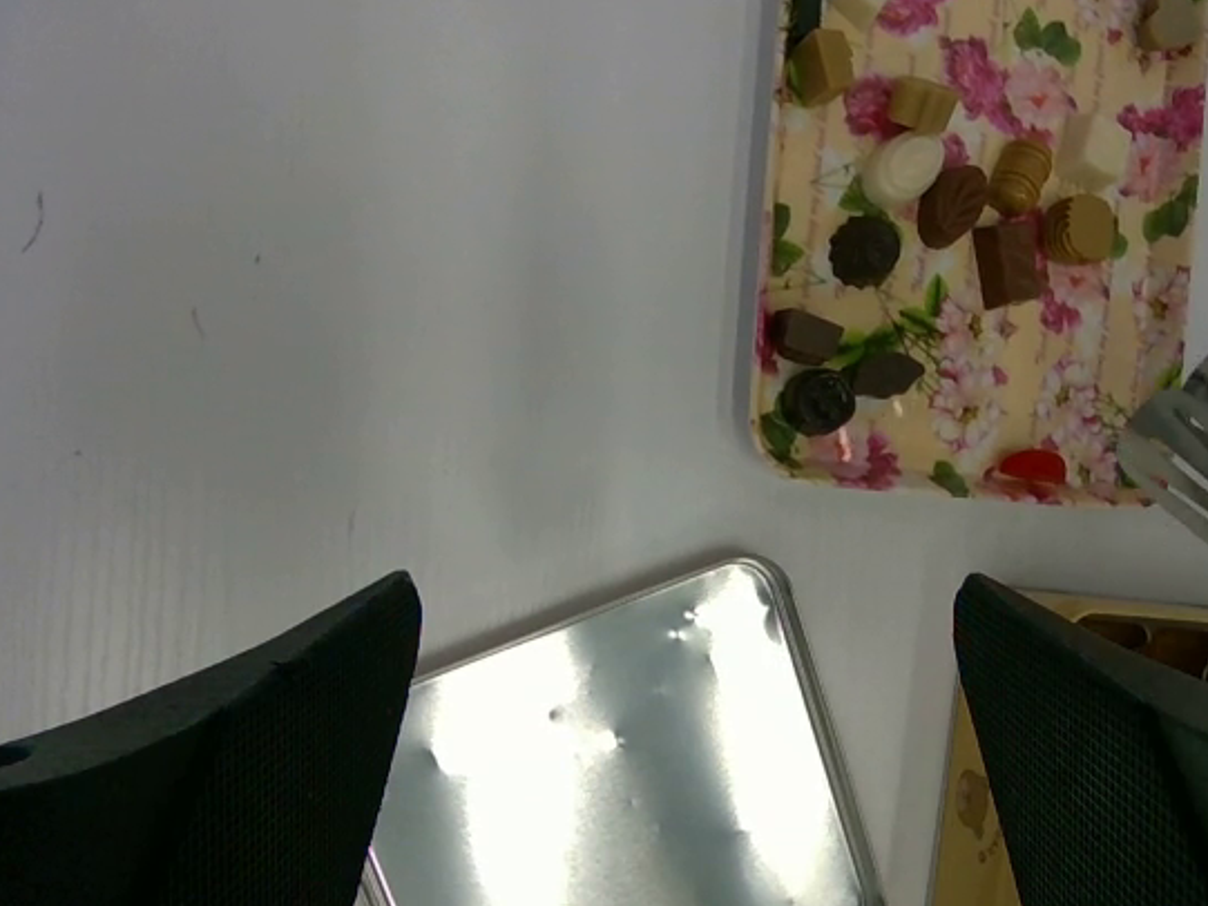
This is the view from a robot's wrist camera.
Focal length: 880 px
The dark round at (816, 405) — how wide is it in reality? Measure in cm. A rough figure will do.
That'd be about 3 cm.
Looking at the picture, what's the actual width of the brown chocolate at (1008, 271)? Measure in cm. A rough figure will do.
2 cm wide.
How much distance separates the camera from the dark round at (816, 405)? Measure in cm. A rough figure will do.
The depth is 34 cm.
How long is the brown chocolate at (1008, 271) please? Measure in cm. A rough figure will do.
Probably 3 cm.
